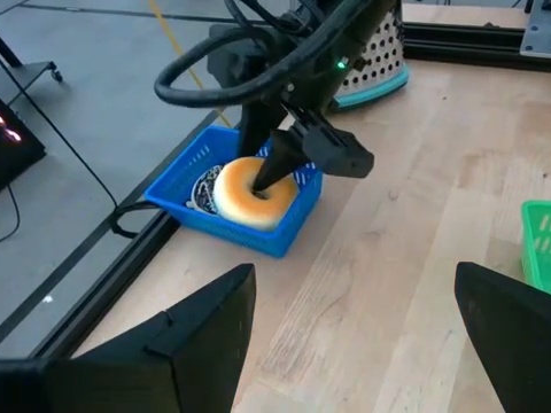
1. Relative to the gripper in the camera image, which side does the donut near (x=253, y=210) occupy, left or right?
Left.
2. Which answer, right or left, is the mistaken side of the gripper where the donut sits in the camera view?
Right.
